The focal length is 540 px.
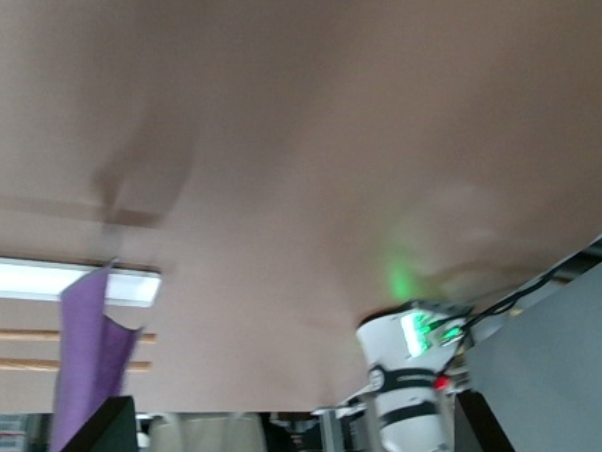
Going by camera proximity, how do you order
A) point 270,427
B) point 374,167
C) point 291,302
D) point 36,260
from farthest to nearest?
1. point 270,427
2. point 291,302
3. point 36,260
4. point 374,167

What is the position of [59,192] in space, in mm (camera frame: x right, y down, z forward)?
(-287, -40, 655)

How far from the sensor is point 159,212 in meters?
0.705

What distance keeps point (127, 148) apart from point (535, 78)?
45.4 centimetres

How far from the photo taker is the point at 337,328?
107.6cm

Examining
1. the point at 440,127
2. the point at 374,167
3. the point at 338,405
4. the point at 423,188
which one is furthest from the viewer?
the point at 338,405

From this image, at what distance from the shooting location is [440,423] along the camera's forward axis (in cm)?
92.9

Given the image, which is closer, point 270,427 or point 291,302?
point 291,302

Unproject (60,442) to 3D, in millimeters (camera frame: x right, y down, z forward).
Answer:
(-271, 245, 632)

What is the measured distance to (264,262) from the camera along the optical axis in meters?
0.833

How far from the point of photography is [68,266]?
786 millimetres

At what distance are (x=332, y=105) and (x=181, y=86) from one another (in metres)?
0.157

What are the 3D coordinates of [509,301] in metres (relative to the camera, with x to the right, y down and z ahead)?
(0.406, 0.146, 1.030)

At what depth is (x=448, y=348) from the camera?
102.7 centimetres

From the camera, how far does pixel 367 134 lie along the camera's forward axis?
61.5 centimetres

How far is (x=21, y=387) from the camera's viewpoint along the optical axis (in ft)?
3.832

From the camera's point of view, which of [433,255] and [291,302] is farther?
[291,302]

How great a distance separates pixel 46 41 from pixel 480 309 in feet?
2.914

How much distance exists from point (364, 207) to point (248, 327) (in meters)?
0.407

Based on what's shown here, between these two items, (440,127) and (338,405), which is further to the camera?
(338,405)

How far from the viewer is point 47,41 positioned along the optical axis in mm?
479

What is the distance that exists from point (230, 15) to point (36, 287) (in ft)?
1.816

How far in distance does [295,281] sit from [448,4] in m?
0.529
